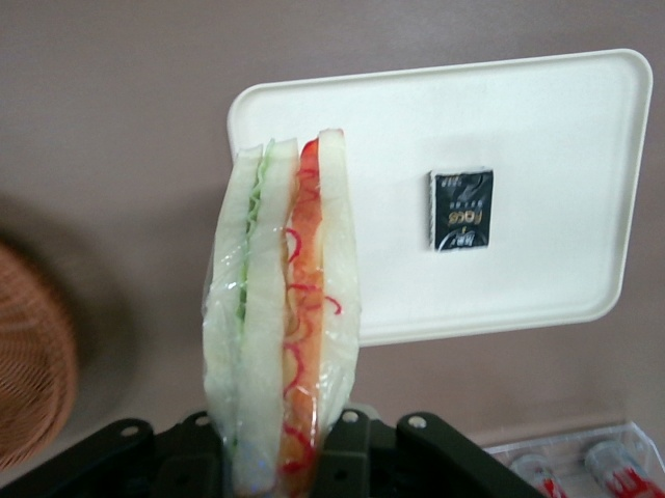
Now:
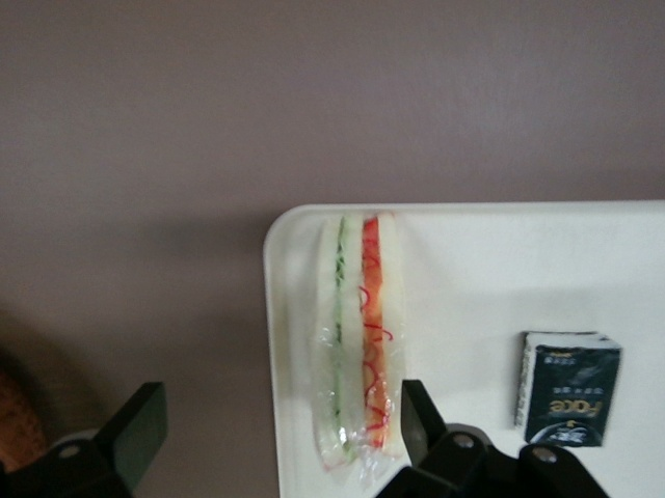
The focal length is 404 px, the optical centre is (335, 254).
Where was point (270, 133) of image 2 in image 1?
[221, 27]
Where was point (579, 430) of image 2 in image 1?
[470, 232]
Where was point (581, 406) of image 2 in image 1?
[470, 215]
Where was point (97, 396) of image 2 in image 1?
[104, 268]
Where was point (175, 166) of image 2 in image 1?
[145, 62]
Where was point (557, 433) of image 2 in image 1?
[456, 237]
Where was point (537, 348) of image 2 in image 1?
[436, 177]
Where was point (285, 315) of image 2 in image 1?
hidden
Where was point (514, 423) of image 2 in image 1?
[429, 243]
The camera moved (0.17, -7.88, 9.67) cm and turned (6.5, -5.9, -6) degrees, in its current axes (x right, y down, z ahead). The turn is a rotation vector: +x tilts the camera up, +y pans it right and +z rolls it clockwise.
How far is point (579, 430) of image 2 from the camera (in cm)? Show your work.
Same point in image 1: (470, 232)
Lens distortion: small
With the camera's turn undone = (470, 232) rotated by (-6.5, 5.9, 6) degrees = (518, 295)
Shift in y = 295 - 430 = -135 px
Pixels from centre = 295 - 254 = 41 px
Depth = (focal length · move down - pixels from centre · move ahead) / shift = (404 · (-7.88) - 41 · 9.67) / (-135) = (-3183.52 - 396.47) / (-135) = -3579.99 / (-135) = 26.5 cm
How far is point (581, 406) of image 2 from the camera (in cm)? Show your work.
Same point in image 1: (470, 215)
Lens distortion: small
With the camera's turn undone = (470, 215) rotated by (-6.5, 5.9, 6) degrees = (519, 277)
Shift in y = 277 - 406 = -129 px
Pixels from centre = 277 - 254 = 23 px
Depth = (focal length · move down - pixels from centre · move ahead) / shift = (404 · (-7.88) - 23 · 9.67) / (-129) = (-3183.52 - 222.41) / (-129) = -3405.93 / (-129) = 26.4 cm
